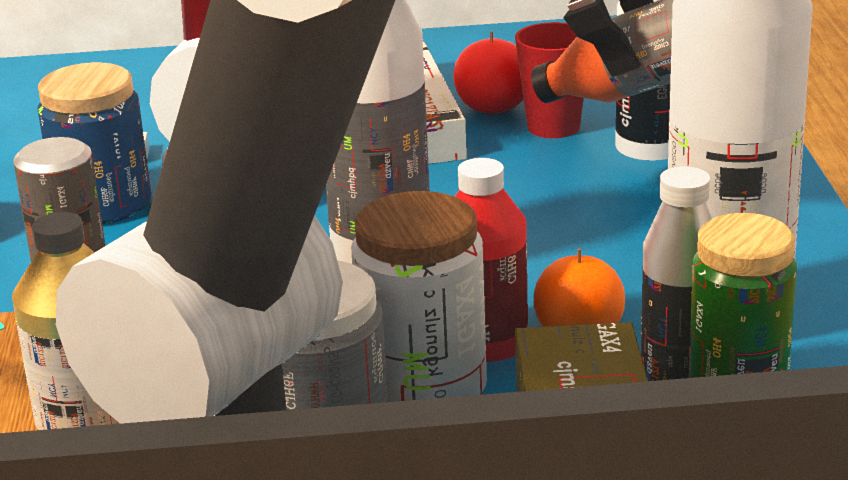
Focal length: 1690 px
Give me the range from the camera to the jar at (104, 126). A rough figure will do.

4 ft

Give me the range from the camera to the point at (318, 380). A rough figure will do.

3 ft

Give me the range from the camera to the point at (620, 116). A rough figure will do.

5 ft

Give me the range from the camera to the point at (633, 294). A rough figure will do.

4 ft

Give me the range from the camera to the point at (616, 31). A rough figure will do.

4 ft

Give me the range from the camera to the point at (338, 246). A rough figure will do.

4 ft

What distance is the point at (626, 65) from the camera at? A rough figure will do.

4 ft

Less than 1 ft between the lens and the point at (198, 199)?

no

